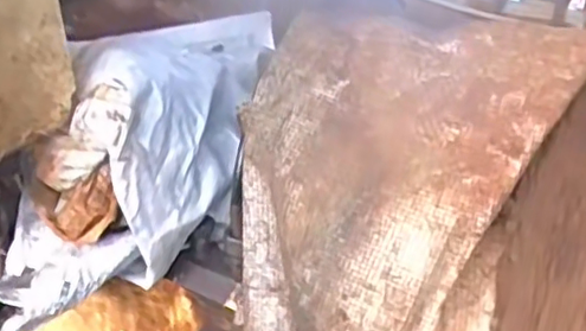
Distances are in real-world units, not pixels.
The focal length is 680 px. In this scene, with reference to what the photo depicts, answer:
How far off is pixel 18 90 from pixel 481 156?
0.302m

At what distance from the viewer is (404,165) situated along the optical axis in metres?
0.407

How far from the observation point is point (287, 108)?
18.16 inches

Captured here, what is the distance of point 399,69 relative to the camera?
44.1 centimetres

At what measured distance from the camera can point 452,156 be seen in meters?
0.403

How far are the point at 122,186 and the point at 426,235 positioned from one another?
0.219 m

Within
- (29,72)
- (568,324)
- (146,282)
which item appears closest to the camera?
(568,324)

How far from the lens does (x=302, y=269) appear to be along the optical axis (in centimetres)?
42.6

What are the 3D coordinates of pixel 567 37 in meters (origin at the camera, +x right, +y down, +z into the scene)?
(0.173, -0.080, 0.428)

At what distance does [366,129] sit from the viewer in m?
0.424

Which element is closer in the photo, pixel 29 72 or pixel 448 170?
pixel 448 170

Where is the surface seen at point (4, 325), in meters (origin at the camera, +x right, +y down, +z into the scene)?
(-0.216, 0.120, 0.510)

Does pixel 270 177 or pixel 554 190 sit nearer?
pixel 554 190

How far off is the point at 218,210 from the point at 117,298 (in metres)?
0.154

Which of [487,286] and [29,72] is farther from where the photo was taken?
[29,72]

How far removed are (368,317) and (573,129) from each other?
173mm

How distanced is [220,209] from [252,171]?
0.341 feet

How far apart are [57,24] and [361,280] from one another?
0.883 ft

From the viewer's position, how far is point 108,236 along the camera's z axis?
1.733ft

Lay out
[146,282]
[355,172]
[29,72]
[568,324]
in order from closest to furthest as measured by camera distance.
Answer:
1. [568,324]
2. [355,172]
3. [29,72]
4. [146,282]

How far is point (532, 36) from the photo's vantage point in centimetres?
43.5

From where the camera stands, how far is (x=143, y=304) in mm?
628

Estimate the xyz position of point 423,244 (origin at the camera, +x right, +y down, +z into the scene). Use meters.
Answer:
(0.075, 0.046, 0.391)
